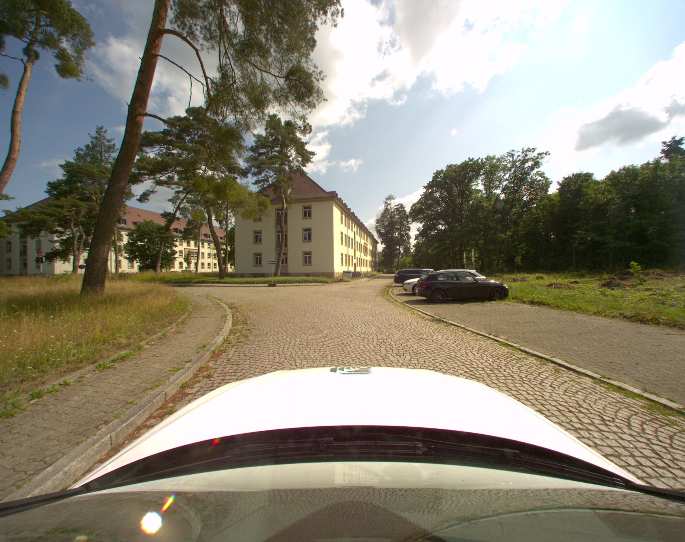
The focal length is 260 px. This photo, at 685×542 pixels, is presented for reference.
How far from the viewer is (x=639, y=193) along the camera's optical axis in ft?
113

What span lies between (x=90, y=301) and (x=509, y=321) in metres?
12.7

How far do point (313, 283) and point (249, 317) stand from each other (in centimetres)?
1958

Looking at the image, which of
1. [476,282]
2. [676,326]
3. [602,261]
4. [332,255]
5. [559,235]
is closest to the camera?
[676,326]

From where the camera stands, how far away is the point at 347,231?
47.7 meters

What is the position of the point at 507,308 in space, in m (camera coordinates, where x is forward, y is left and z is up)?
(9.73, -6.06, -1.47)

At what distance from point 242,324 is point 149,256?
60.9 m

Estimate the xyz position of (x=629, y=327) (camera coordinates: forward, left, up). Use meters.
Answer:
(6.49, -7.15, -1.44)

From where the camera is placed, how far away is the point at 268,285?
25184 mm

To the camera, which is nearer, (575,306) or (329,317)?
(329,317)

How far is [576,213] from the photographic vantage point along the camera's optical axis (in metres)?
48.0

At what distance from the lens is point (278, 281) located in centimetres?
2711

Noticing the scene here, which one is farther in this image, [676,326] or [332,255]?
[332,255]

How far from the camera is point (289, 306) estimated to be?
11073 millimetres

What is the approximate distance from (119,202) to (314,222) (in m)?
29.9

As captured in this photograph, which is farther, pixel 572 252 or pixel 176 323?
pixel 572 252

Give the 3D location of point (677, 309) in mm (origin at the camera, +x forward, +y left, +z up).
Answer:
(7064, -9110, -1096)

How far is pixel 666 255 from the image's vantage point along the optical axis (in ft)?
117

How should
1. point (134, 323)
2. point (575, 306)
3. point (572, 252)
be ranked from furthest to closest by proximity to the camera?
1. point (572, 252)
2. point (575, 306)
3. point (134, 323)

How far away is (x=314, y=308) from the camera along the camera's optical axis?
32.8ft

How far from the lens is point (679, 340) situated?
526cm

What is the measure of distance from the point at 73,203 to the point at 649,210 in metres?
81.4

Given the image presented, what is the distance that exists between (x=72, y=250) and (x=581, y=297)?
51.4m
